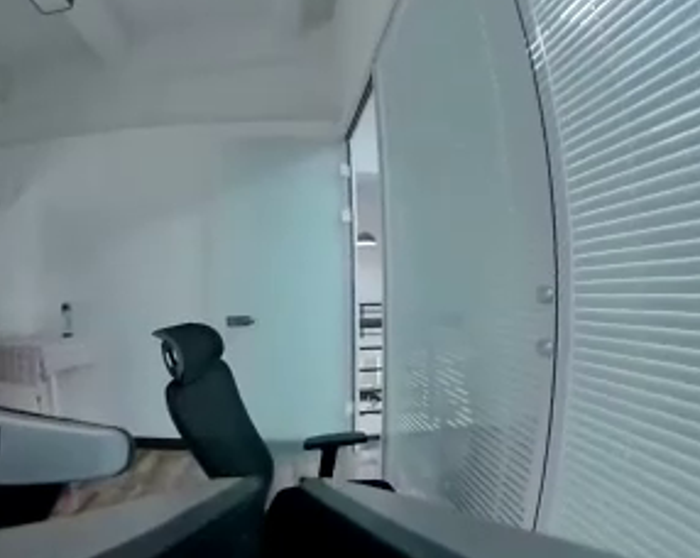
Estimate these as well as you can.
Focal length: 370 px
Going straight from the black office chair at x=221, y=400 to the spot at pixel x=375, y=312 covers 1.98 metres.
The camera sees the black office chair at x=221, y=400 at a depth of 1.13 metres.
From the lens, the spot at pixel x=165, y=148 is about 2.55 metres away.
